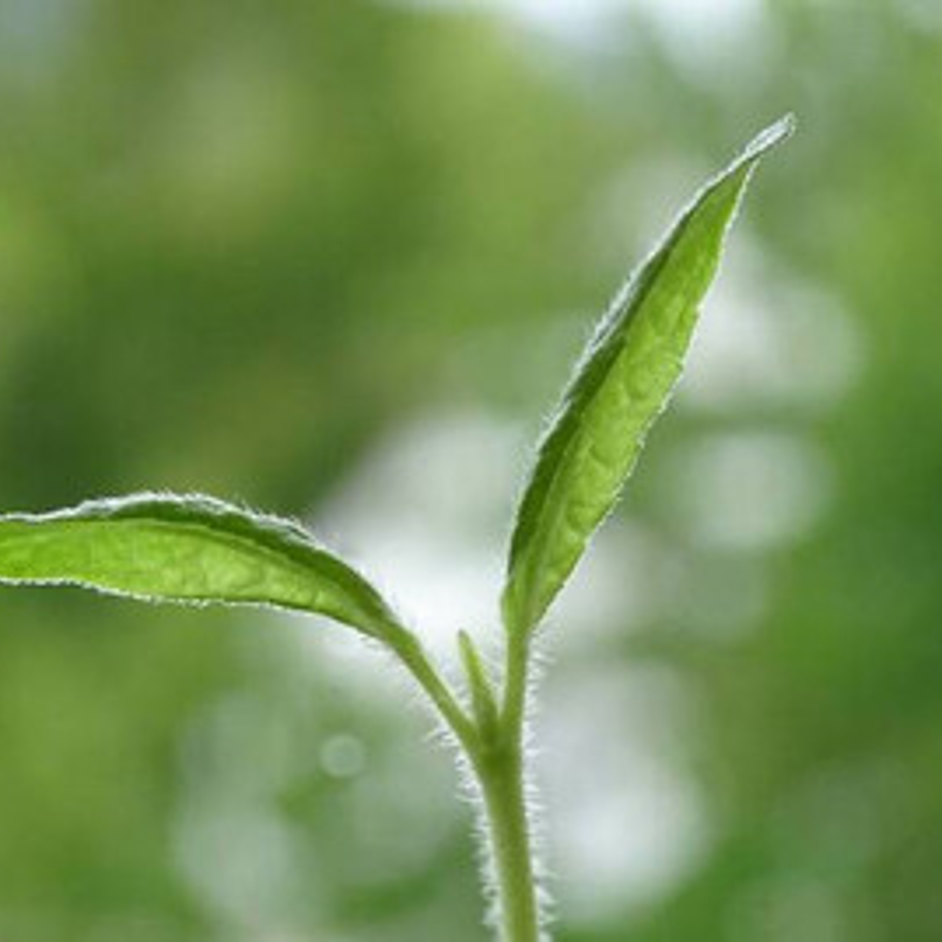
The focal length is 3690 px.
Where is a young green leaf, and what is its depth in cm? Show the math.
Location: (618, 393)
Edge pixels: (506, 625), (789, 117)
Apparent size = sqrt((789 - 506)^2 + (625 - 117)^2) = 582 px
True size ≈ 2.6 cm
Depth = focal length * true size / apparent size = 3690 * 2.6 / 582 = 16.5 cm
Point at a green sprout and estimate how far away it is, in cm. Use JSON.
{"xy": [337, 593], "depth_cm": 16.7}
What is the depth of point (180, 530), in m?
0.166
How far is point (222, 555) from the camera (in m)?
0.167
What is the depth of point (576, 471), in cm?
16.7
